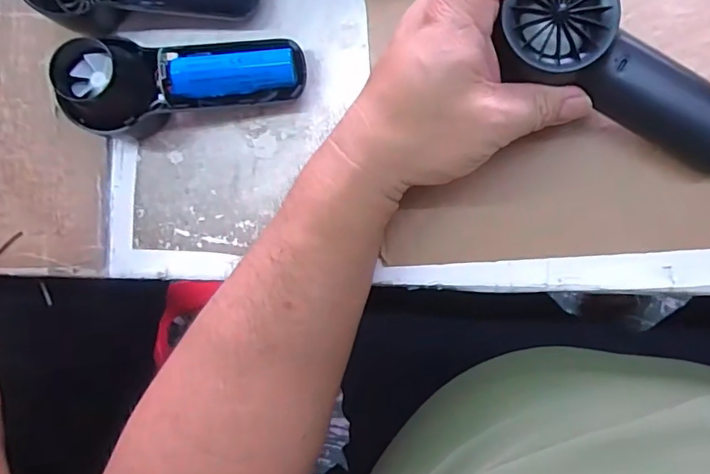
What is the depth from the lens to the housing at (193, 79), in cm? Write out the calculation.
Edge pixels: (50, 82), (305, 84)
True span across the line of sight ≈ 15.9 cm
Apparent span = sqrt((305 - 50)^2 + (84 - 82)^2) = 255 px
Focal length ≈ 510 px
Distance = focal length * true span / apparent span = 510 * 15.9 / 255 = 31.8 cm
